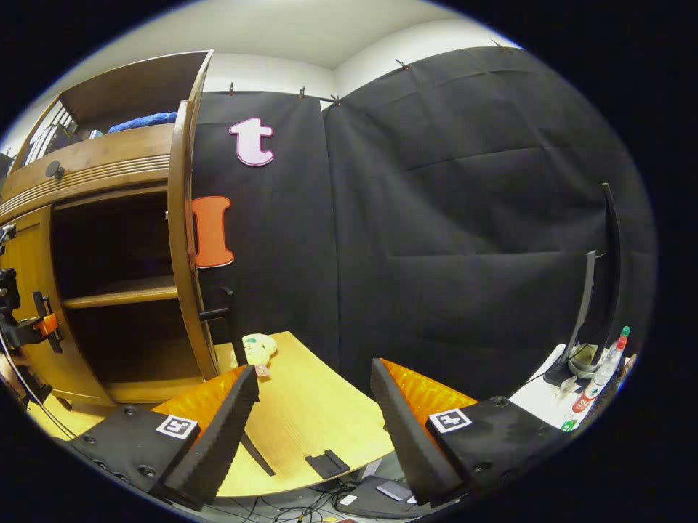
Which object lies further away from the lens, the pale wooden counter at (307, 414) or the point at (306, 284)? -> The point at (306, 284).
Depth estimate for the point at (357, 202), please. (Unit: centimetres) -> Approx. 108.0 centimetres.
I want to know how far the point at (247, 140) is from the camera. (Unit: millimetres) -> Approx. 885 millimetres.
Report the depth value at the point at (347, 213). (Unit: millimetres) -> Approx. 1133 millimetres.
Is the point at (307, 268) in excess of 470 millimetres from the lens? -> Yes.
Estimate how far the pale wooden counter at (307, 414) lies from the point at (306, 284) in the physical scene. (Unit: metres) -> Approx. 0.746 metres.
